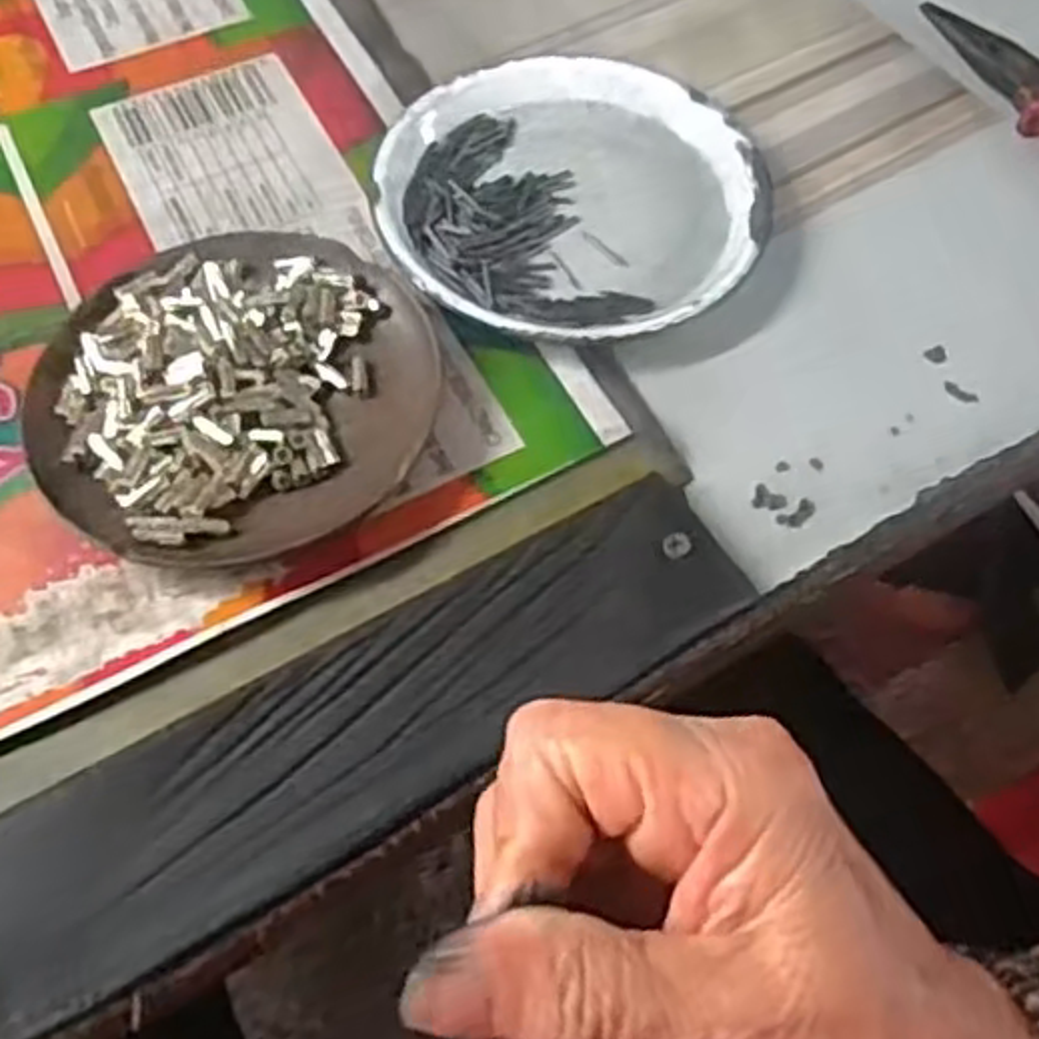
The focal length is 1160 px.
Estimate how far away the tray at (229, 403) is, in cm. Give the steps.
Edges: (21, 403), (441, 403)
Physical span: about 12.5 cm
Span in pixels = 441 - 21 = 420 px
Depth = focal length * physical span / span in pixels = 1160 * 12.5 / 420 = 34.5 cm
